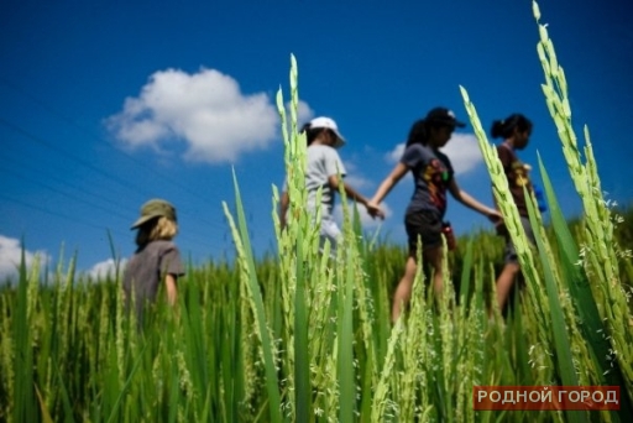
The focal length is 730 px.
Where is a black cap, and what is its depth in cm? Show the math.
Pixel: (443, 118)
Edges: (427, 114), (465, 124)
Apparent size = √((465 − 427)² + (124 − 114)²) = 39 px
Actual size ≈ 22.8 cm
Depth = focal length × actual size / apparent size = 730 × 22.8 / 39 = 426.8 cm
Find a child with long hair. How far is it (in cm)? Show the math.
Pixel: (427, 197)
Edges: (395, 320), (437, 108)
Apparent size = √((437 − 395)² + (320 − 108)²) = 216 px
Actual size ≈ 121.5 cm
Depth = focal length × actual size / apparent size = 730 × 121.5 / 216 = 410.6 cm
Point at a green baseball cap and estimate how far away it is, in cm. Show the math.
Pixel: (155, 212)
Edges: (130, 228), (172, 205)
Apparent size = √((172 − 130)² + (228 − 205)²) = 48 px
Actual size ≈ 26.9 cm
Depth = focal length × actual size / apparent size = 730 × 26.9 / 48 = 409.1 cm
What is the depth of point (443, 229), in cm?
396.3
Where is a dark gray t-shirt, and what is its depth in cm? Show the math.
Pixel: (428, 178)
Edges: (420, 144), (440, 215)
Apparent size = √((440 − 420)² + (215 − 144)²) = 74 px
Actual size ≈ 41.7 cm
Depth = focal length × actual size / apparent size = 730 × 41.7 / 74 = 411.4 cm
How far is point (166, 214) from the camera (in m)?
4.104
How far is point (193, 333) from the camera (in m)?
1.952
